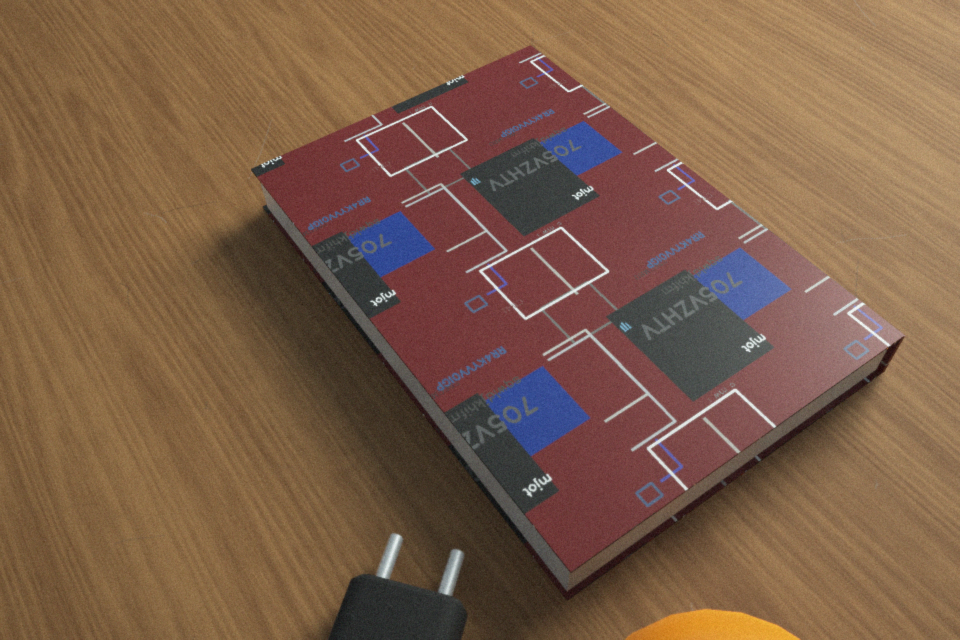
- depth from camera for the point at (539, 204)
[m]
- The depth of the point at (539, 204) is 0.325 m.
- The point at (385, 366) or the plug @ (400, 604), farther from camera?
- Between the plug @ (400, 604) and the point at (385, 366), the one that lies farther from the camera is the point at (385, 366).
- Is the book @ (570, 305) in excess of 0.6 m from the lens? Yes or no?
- No
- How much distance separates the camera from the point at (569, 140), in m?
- From where the picture was taken, the point at (569, 140) is about 0.347 m away.
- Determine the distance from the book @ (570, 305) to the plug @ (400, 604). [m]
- The book @ (570, 305) and the plug @ (400, 604) sit about 0.113 m from each other.
